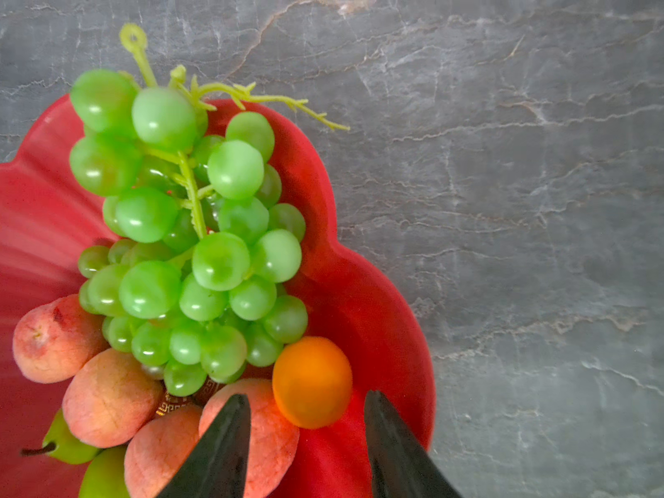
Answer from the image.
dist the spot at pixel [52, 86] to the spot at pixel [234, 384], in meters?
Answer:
Looks like 0.239 meters.
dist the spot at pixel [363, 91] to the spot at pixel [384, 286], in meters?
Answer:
Looks like 0.111 meters.
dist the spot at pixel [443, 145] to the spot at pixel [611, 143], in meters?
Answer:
Looks like 0.072 meters.
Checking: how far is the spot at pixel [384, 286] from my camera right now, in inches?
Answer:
About 3.8 inches.
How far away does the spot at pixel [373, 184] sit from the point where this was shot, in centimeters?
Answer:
Estimated at 15.2 centimeters.
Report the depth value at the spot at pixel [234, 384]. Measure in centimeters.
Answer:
I'd estimate 12.1 centimeters.
